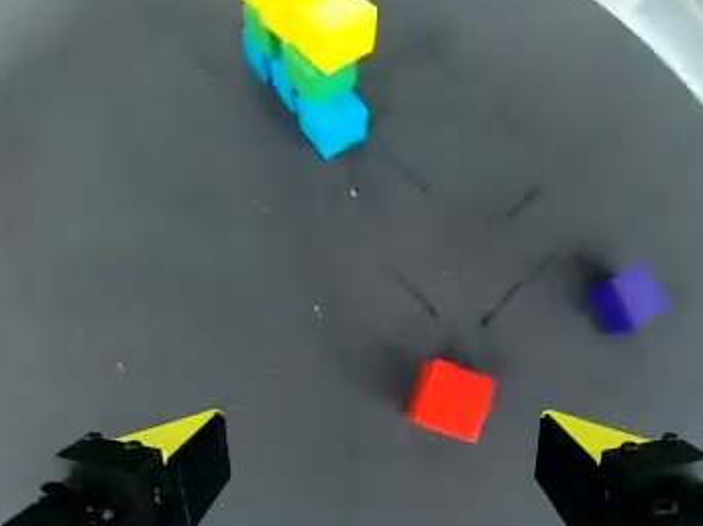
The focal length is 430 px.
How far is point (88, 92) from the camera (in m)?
0.246
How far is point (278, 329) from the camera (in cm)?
21.5
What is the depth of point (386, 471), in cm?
20.0
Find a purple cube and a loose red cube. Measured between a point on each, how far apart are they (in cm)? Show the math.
Purple cube: at (630, 298), depth ≈ 20.8 cm
Loose red cube: at (453, 396), depth ≈ 18.4 cm
Gap across the image ≈ 10.9 cm
Depth gap = 20.8 − 18.4 = 2.4 cm
Straight-line distance = √(gap across the image² + depth gap²) = √(10.9² + 2.4²) = 11.2 cm
